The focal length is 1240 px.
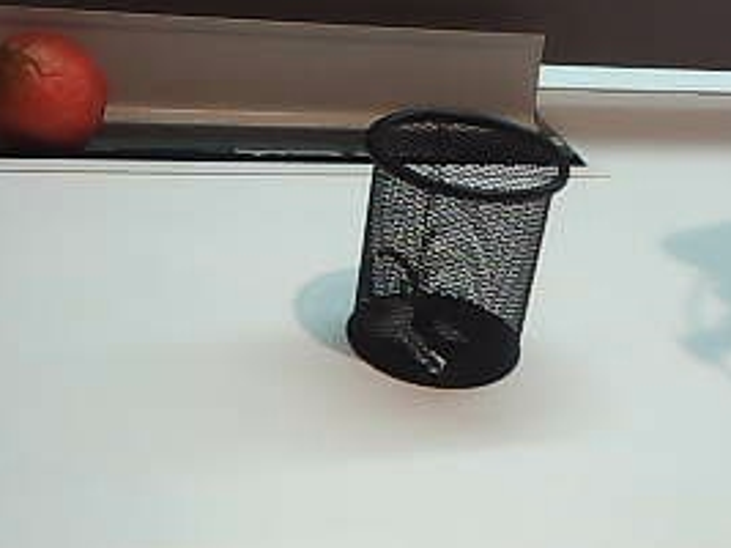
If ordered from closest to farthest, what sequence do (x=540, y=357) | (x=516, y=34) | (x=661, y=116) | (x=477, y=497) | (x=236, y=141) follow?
(x=477, y=497)
(x=540, y=357)
(x=236, y=141)
(x=516, y=34)
(x=661, y=116)

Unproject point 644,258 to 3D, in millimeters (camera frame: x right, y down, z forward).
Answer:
(158, -9, 700)

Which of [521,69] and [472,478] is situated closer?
[472,478]

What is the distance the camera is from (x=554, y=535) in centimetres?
47.0

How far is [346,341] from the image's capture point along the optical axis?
58.1cm

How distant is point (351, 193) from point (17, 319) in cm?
23.0

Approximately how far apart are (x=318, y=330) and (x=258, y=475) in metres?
0.12

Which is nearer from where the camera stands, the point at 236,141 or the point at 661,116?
the point at 236,141

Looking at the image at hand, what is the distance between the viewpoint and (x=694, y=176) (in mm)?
817

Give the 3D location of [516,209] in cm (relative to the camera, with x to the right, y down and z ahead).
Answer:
(6.3, -2.7, 52.2)

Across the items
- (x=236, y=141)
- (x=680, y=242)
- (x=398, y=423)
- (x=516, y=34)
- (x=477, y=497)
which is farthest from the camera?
(x=516, y=34)

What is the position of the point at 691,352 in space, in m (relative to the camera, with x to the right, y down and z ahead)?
(0.162, 0.038, 0.609)

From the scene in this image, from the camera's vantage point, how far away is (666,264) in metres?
0.70

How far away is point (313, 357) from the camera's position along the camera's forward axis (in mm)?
565

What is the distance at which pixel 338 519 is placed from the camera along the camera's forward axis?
46.4 cm

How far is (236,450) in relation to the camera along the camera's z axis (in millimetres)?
494

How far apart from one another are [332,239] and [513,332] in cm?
14.6

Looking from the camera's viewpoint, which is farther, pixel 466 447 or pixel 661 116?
pixel 661 116

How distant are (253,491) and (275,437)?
0.04 metres

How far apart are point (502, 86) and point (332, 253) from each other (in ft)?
0.88

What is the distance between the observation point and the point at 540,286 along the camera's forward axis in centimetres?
65.3

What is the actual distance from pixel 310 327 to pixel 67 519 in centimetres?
17.4

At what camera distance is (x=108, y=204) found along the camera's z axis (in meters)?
0.68
